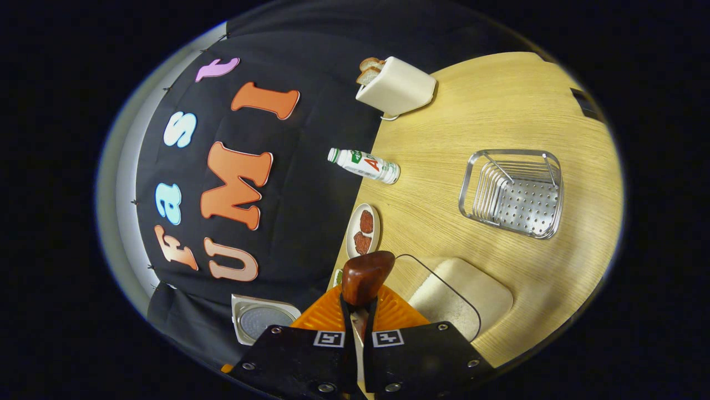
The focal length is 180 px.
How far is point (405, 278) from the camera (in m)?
0.33
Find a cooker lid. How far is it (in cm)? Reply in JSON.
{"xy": [260, 317], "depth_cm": 37.2}
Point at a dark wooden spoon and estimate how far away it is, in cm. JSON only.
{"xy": [363, 278], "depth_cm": 8.8}
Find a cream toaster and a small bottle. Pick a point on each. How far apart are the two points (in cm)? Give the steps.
Cream toaster: at (395, 86), depth ≈ 30.0 cm
Small bottle: at (363, 164), depth ≈ 38.9 cm
Difference in the image plane ≈ 20.5 cm
Depth difference = 38.9 - 30.0 = 8.9 cm
Distance = √(difference in the image plane² + depth difference²) = √(20.5² + 8.9²) = 22.3 cm
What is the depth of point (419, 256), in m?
0.31
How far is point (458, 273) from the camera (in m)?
0.20
